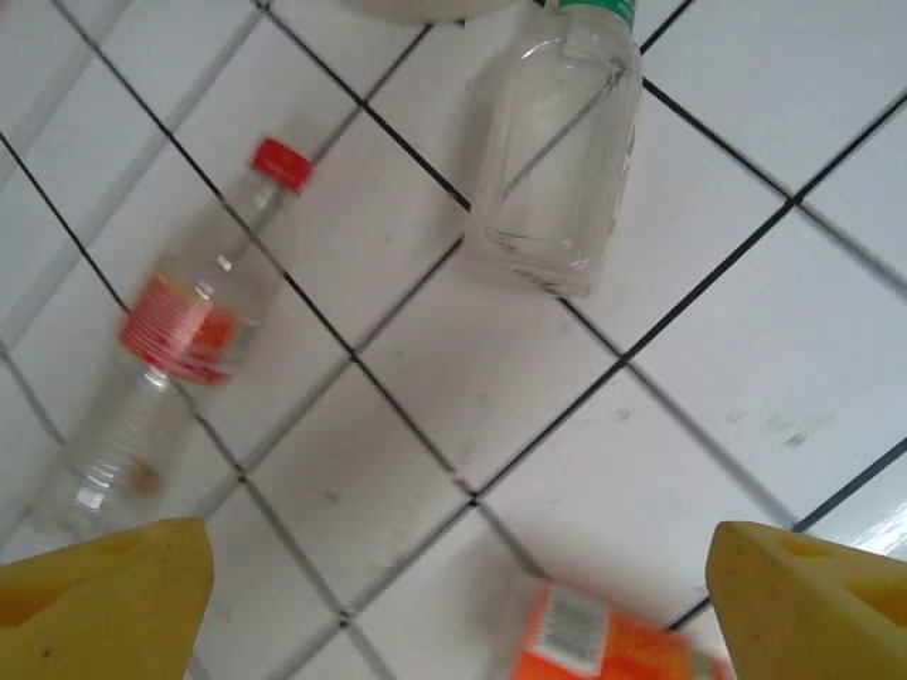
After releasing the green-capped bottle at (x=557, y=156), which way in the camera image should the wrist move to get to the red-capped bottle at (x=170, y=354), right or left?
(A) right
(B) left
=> B
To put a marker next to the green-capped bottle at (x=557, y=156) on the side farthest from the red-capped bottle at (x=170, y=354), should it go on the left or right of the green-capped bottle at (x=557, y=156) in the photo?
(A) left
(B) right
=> B
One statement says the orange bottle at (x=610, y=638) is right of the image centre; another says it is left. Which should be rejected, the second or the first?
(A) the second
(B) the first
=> A
